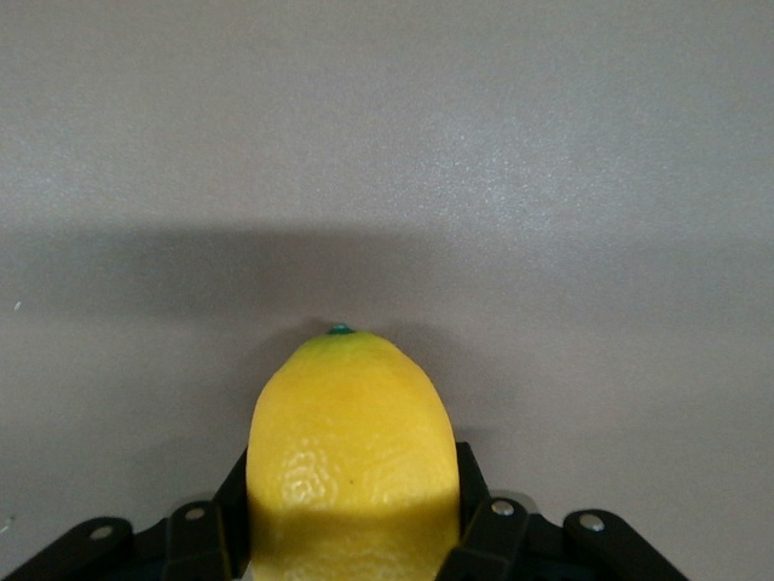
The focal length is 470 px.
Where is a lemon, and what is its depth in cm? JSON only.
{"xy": [353, 481], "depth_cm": 10.9}
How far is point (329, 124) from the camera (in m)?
0.156
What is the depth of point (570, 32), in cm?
15.3
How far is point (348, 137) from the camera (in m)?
0.156
